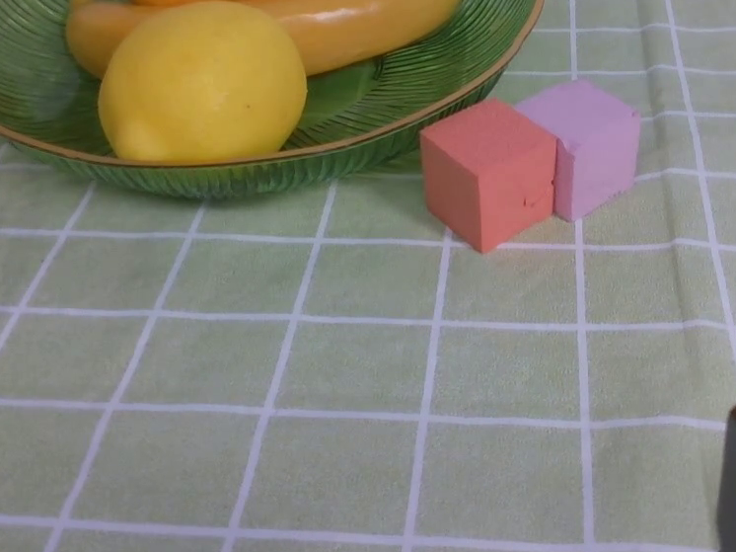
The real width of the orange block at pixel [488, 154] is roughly 0.05 m.
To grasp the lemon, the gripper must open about 0.07 m.
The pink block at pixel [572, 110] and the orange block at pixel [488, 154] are 0.04 m apart.
